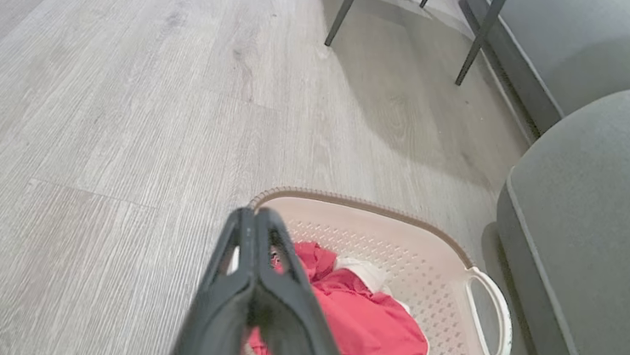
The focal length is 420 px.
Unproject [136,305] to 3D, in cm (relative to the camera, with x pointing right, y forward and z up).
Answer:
(-21.8, 48.7, -15.5)

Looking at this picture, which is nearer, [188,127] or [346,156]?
[188,127]

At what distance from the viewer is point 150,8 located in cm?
90.3

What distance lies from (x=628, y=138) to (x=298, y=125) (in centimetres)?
50.7

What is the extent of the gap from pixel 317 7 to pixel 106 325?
39.91 inches

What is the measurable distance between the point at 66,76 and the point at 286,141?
41.5cm

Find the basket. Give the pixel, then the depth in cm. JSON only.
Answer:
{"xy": [404, 249], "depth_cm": 56.2}

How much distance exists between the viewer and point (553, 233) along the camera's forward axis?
0.612 meters

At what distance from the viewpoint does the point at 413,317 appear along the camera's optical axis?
1.887 ft

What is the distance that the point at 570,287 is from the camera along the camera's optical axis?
566 mm

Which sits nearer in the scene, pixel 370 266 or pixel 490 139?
pixel 370 266

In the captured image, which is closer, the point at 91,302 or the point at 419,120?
the point at 91,302

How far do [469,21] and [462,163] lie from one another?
0.815 meters

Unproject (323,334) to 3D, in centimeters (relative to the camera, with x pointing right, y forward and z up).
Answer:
(0.1, 7.6, -2.8)

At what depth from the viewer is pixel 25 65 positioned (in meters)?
0.664

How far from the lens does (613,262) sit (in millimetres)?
527

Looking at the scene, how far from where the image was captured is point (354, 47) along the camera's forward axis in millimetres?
1110

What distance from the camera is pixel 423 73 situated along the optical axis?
114.5cm
